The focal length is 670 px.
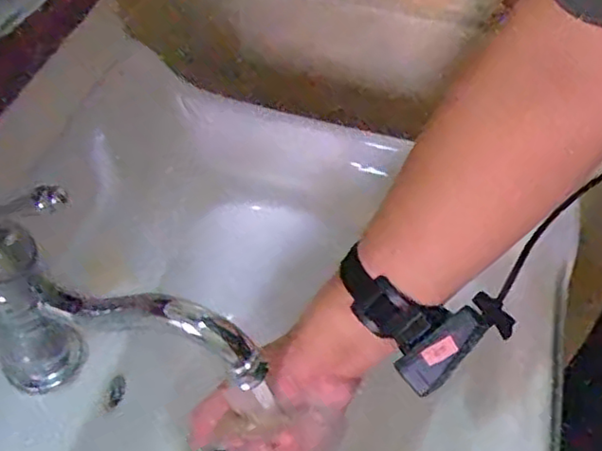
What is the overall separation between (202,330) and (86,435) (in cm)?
21.0

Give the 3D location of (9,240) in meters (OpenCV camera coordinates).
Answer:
(-0.190, 0.010, 0.439)

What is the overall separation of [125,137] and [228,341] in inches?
7.47

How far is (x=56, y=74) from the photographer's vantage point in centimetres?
43.1

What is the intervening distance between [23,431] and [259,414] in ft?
0.668

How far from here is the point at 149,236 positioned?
0.599 meters

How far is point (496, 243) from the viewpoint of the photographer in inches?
18.23

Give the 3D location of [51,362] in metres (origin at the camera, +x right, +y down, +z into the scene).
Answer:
(-0.204, 0.112, 0.551)

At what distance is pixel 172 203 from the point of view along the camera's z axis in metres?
0.599

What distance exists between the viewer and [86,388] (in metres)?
0.571

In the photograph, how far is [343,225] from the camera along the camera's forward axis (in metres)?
0.713

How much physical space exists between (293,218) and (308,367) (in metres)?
0.216

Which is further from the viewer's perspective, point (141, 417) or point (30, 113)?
point (141, 417)

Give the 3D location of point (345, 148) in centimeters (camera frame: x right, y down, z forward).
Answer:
(4.6, -7.9, 69.2)

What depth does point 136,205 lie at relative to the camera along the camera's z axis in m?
0.575

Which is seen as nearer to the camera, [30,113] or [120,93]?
[30,113]

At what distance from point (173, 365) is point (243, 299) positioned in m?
0.108

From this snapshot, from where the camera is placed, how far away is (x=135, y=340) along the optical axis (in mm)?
583

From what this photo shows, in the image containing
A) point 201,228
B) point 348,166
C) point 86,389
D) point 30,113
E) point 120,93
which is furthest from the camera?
point 348,166

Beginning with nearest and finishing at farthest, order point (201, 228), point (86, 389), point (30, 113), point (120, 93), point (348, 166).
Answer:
point (30, 113), point (120, 93), point (86, 389), point (201, 228), point (348, 166)

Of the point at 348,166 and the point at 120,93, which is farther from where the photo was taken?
the point at 348,166

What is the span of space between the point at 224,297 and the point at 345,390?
0.199 m

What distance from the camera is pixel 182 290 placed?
64.1 cm
